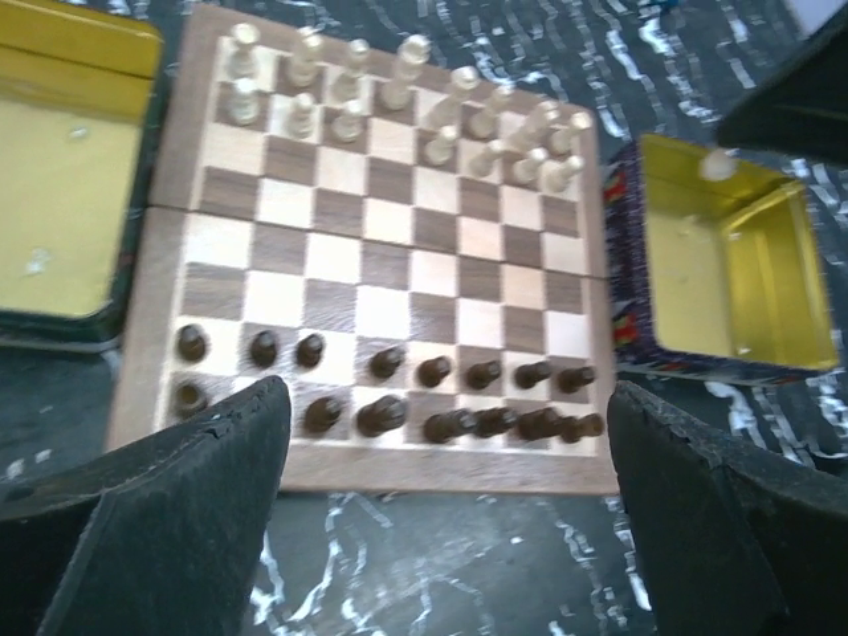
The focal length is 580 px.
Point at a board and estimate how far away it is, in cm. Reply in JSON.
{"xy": [331, 239], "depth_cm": 33.4}
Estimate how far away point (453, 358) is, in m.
0.341
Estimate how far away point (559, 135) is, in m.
0.415
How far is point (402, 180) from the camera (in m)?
0.363
